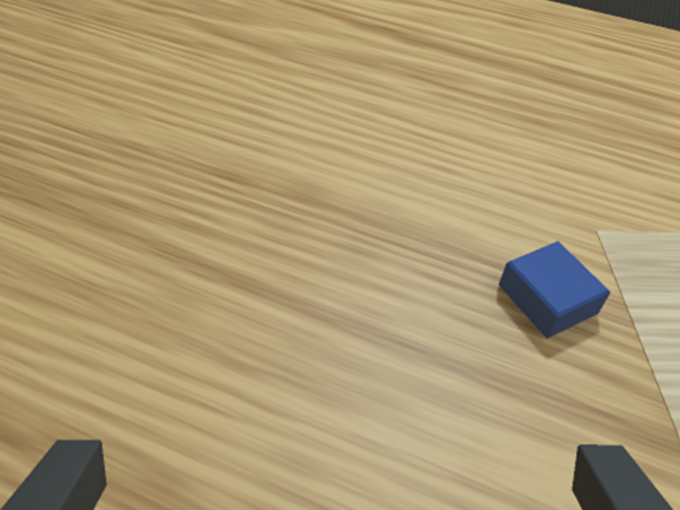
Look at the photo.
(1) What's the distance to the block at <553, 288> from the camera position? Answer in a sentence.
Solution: That's 0.308 m.
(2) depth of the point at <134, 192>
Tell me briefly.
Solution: Roughly 0.364 m.
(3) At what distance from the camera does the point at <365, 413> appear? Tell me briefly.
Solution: About 0.281 m from the camera.
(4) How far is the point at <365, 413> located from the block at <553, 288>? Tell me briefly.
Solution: approx 0.109 m
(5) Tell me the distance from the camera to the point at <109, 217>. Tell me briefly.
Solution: Estimated at 0.350 m.
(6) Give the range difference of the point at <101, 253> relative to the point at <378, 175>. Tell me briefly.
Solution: Around -0.053 m, I think.
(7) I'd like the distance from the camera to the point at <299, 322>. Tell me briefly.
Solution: Close to 0.311 m.
